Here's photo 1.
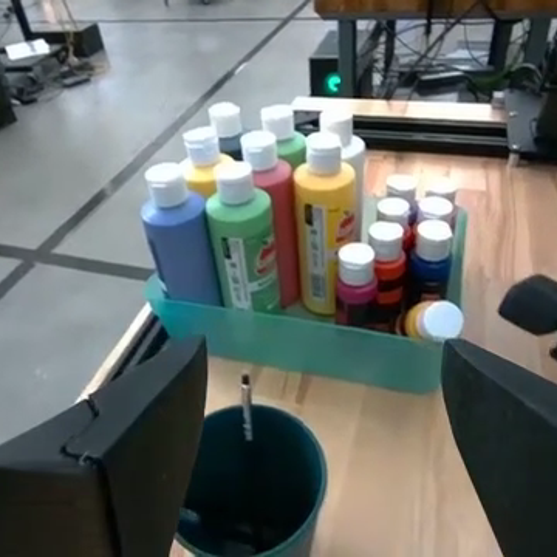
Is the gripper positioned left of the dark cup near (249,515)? No
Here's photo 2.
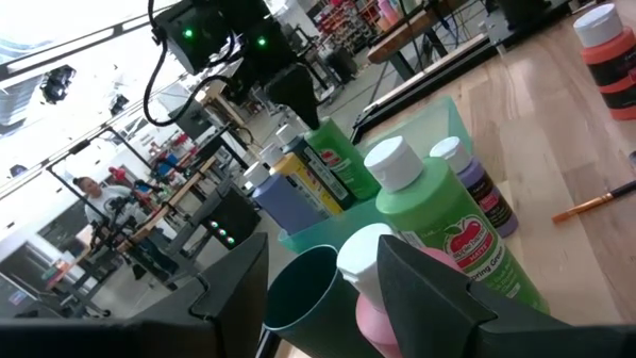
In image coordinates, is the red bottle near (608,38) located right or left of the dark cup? Right
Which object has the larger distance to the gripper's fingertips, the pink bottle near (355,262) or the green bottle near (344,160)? The green bottle
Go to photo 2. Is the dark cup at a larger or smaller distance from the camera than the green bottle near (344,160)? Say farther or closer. Closer
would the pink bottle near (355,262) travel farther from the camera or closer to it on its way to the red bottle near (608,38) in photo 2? Farther
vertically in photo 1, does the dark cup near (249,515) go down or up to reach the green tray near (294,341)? Up
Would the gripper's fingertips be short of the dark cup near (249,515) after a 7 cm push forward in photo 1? Yes
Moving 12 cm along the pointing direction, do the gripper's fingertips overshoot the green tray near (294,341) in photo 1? No
